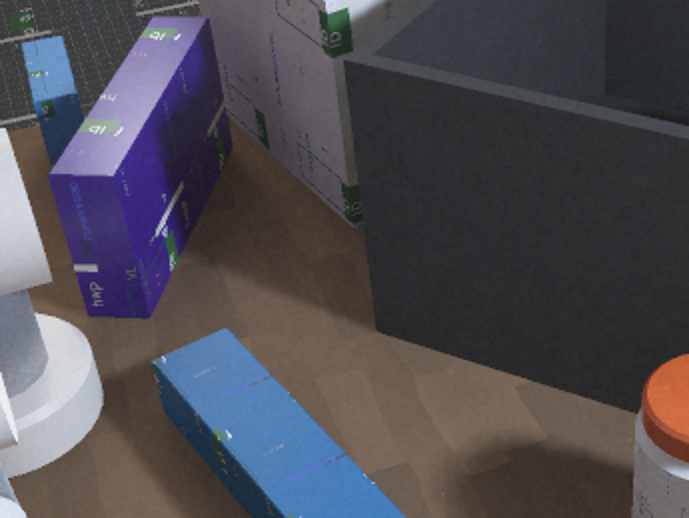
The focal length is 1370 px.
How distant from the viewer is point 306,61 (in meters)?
0.819

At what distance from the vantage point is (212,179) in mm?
904

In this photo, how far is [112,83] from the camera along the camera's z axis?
829 millimetres

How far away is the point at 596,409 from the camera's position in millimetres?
699

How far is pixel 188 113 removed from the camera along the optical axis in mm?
856

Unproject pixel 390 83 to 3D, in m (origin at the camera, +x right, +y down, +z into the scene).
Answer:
(0.022, -0.084, 0.662)

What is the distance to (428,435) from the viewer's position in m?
0.698

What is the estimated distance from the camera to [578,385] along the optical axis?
0.705 meters

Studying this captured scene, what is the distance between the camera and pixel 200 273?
0.833m

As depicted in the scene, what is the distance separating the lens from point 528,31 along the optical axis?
32.19 inches

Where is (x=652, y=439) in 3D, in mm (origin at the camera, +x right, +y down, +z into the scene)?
(128, 75, 559)
